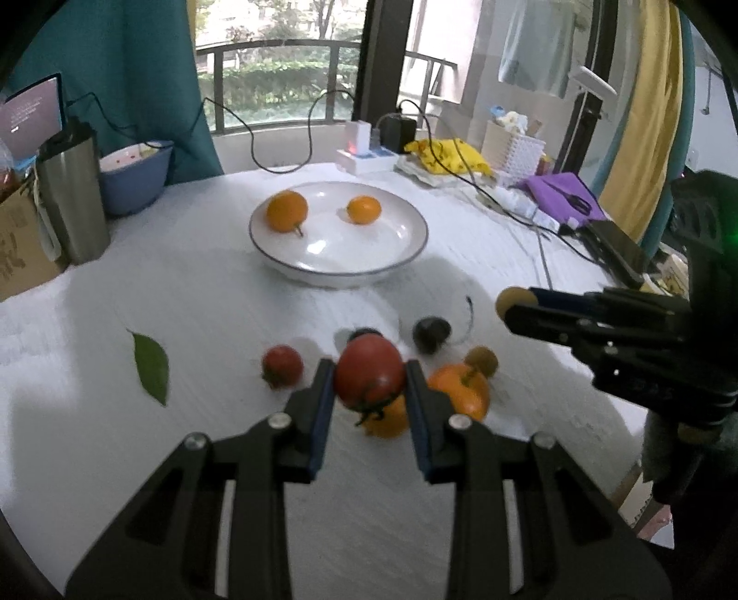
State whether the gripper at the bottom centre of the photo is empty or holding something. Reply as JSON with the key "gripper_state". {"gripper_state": "holding something"}
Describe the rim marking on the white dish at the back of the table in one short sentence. The white dish has a thin dark line running around its rim.
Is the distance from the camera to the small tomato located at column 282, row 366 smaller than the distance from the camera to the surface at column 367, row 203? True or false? true
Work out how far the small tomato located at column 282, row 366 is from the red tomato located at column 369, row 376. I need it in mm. 76
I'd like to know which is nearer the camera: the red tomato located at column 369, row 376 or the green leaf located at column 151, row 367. red tomato
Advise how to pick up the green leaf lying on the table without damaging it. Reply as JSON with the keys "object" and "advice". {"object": "green leaf", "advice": "Pinch it lightly by the stem or an edge and lift slowly so it does not tear or crease."}
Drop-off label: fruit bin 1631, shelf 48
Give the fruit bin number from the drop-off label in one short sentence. The fruit bin number is 1631.
